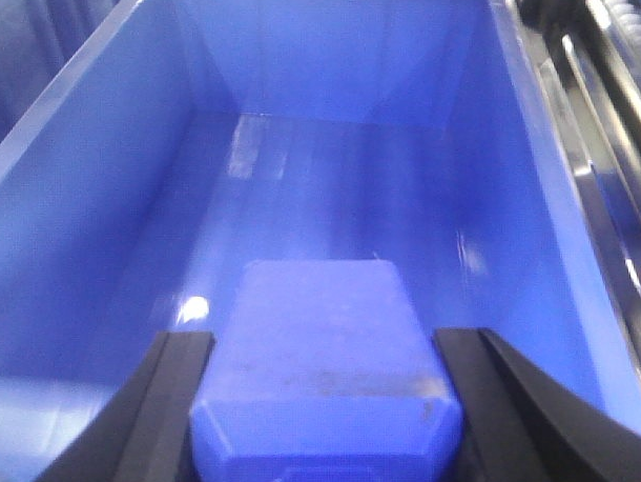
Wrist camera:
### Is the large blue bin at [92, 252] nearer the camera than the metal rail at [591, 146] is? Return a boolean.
True

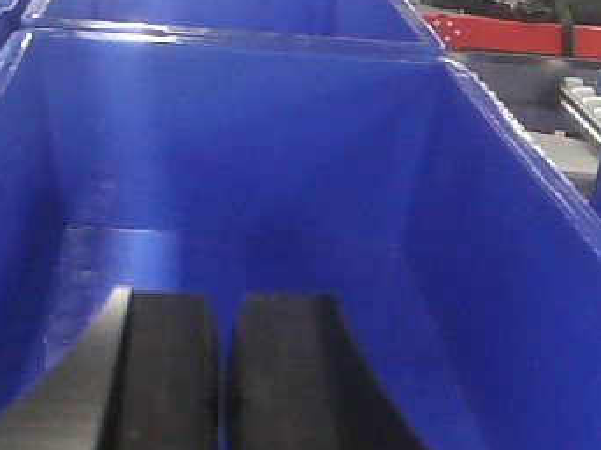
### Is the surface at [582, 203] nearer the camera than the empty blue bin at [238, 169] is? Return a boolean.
True

